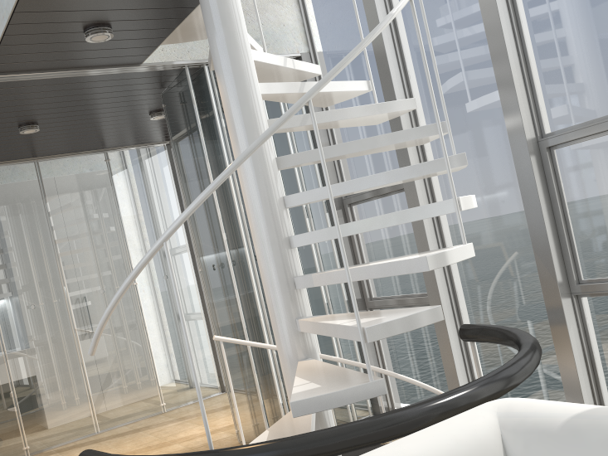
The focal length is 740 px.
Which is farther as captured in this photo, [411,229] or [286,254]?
[411,229]

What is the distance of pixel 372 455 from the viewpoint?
209 centimetres

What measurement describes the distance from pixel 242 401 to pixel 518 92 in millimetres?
2833

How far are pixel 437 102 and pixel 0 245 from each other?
14.3 feet

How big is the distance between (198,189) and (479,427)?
3.33m

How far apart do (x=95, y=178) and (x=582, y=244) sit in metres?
4.97

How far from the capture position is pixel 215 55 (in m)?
3.62

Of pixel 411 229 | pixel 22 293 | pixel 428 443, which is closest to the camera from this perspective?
pixel 428 443

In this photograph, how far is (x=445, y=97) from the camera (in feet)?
14.3

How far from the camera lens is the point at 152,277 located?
7.41m

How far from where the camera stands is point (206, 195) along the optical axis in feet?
8.79

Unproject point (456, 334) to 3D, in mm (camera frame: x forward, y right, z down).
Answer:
(4570, 950, 664)

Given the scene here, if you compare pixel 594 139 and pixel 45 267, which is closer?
pixel 594 139

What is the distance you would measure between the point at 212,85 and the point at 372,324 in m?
2.79

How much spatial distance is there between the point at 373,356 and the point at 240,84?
2.53 meters

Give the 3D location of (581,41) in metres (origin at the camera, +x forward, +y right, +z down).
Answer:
(3.55, 1.32, -0.89)

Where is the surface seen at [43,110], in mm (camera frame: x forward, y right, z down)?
(5310, -1877, -845)

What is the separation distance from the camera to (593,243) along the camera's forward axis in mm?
3678

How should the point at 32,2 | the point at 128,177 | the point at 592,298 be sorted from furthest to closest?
the point at 128,177, the point at 592,298, the point at 32,2

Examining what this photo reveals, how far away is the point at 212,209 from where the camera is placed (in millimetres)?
4983

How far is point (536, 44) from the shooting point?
148 inches

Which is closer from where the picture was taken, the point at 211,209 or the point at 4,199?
the point at 211,209

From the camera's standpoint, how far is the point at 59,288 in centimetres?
697
